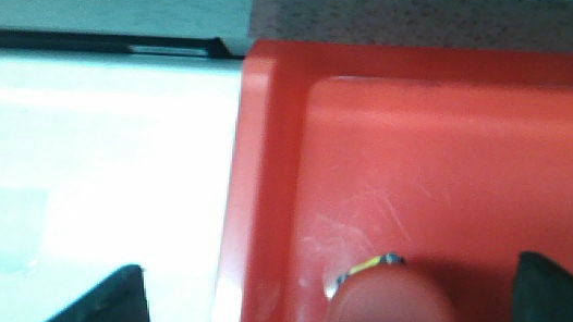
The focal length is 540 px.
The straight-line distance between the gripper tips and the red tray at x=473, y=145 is 0.14 metres.
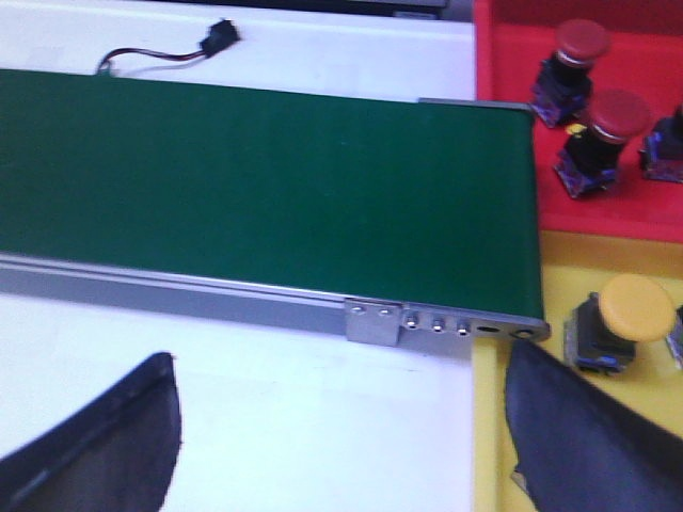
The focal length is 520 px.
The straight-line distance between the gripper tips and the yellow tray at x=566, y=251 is 0.30 metres.
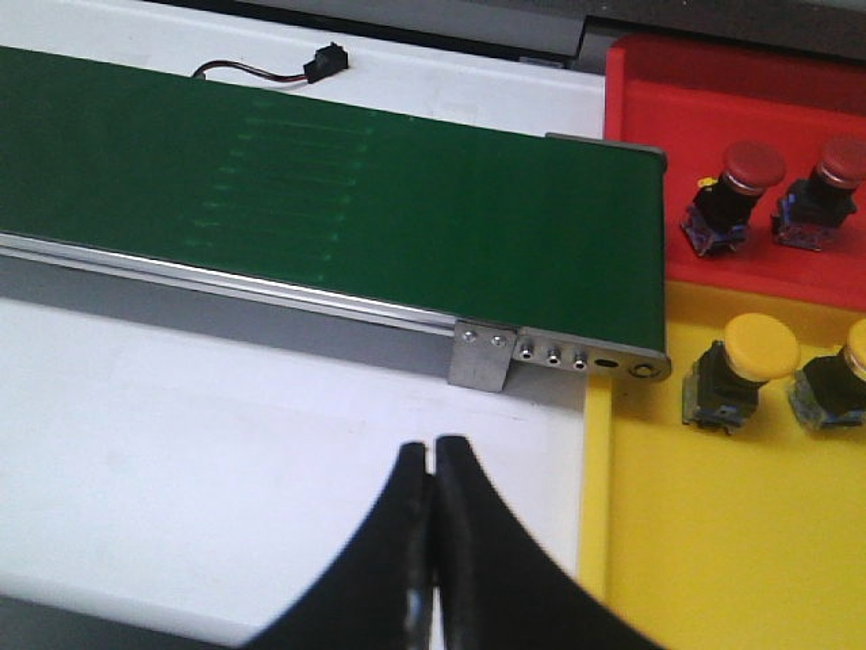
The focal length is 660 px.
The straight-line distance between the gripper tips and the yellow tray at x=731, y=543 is 0.30 metres.
